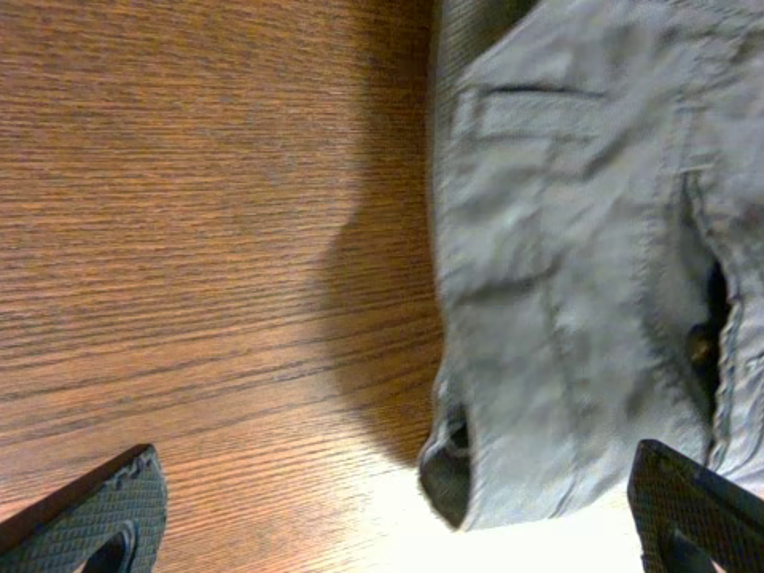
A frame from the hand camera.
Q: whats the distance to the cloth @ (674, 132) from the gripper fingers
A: Approximately 16.1 centimetres
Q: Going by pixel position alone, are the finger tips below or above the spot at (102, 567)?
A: Above
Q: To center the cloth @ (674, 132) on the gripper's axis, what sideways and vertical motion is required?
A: 9.9 centimetres right, 4.1 centimetres up
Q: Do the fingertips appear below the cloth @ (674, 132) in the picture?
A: Yes
